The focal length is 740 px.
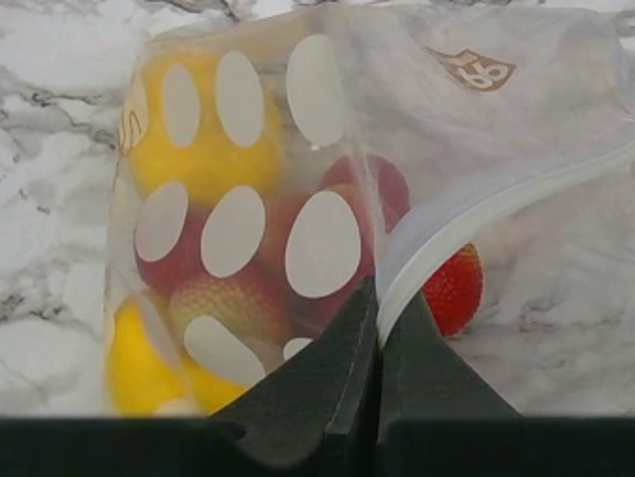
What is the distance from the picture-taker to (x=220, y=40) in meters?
0.35

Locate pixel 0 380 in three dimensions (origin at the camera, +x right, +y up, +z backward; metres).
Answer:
(-0.144, -0.065, -0.364)

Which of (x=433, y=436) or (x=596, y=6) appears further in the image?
(x=596, y=6)

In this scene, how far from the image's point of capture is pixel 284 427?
0.257 ft

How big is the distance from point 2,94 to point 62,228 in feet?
0.24

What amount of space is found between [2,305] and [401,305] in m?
0.29

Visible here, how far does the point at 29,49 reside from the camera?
37.4cm

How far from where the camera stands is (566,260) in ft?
1.09

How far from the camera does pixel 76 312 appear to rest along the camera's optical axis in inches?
14.20

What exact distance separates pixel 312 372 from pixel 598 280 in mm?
267

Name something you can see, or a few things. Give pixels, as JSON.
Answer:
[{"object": "clear zip-top bag", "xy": [436, 143]}]

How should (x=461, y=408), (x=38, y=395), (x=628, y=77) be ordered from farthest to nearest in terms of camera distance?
1. (x=38, y=395)
2. (x=628, y=77)
3. (x=461, y=408)

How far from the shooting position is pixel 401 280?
0.13 metres

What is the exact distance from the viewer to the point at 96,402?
14.04 inches

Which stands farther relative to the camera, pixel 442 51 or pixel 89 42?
pixel 89 42

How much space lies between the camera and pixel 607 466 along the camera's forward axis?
0.03 meters

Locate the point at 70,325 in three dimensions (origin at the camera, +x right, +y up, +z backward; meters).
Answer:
(-0.112, -0.040, -0.361)

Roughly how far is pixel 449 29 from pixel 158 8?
14.2 centimetres
